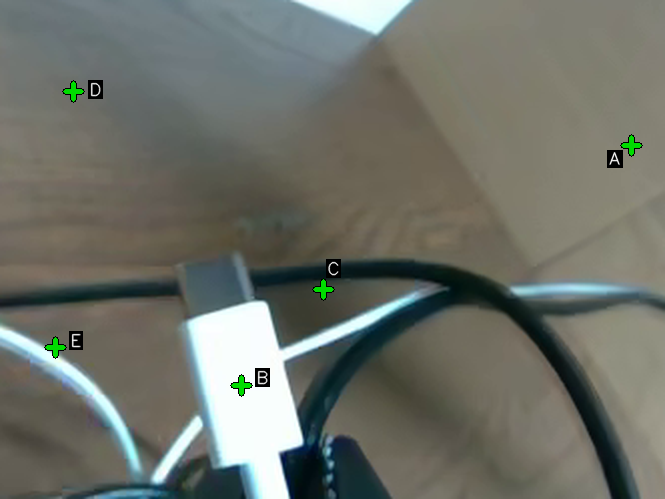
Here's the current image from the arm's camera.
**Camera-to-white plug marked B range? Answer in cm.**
8.2 cm

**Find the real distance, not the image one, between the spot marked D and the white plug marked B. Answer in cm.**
35.6 cm

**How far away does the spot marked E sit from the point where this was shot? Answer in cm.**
28.1 cm

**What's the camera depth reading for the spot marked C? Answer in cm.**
47.1 cm

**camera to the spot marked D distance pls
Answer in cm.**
38.6 cm

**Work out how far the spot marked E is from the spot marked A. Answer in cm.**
72.9 cm

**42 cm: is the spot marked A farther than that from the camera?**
Yes

